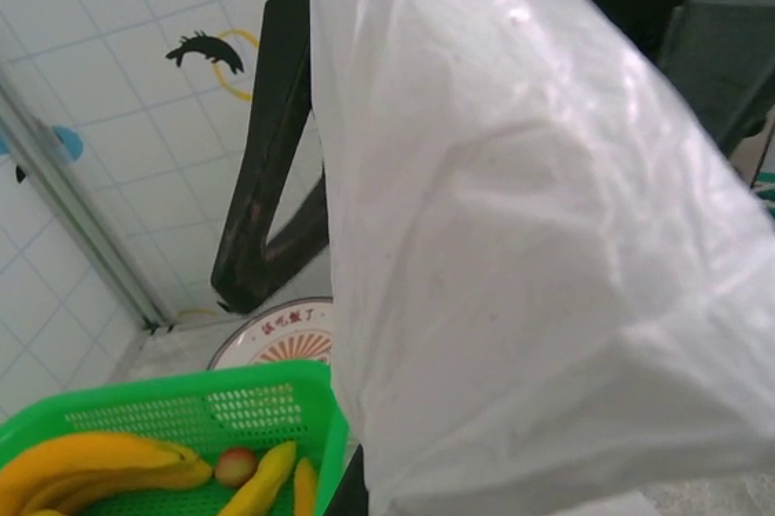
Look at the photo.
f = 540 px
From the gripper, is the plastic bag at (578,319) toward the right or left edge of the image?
right
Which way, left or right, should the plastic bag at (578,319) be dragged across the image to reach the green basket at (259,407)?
left
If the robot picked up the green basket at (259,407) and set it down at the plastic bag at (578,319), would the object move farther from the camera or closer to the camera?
closer
